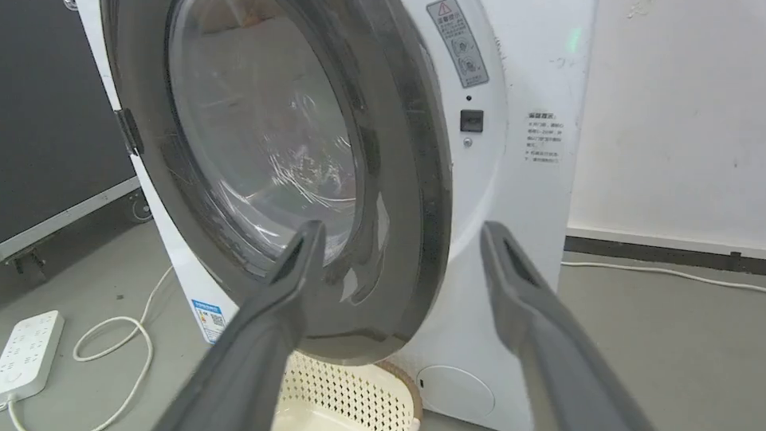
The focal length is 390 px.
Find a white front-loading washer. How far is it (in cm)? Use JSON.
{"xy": [350, 60], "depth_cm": 25.0}
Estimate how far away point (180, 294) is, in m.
0.96
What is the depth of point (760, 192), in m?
0.75
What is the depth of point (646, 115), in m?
0.77
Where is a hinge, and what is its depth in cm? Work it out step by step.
Location: (130, 132)
Opposite edges: (122, 109), (138, 155)
Apparent span = √((138 − 122)² + (155 − 109)²) = 49 px
True span ≈ 6.1 cm
Depth = focal length × true span ÷ apparent span = 390 × 6.1 ÷ 49 = 48.6 cm
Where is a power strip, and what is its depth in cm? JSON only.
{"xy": [17, 383], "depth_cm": 71.2}
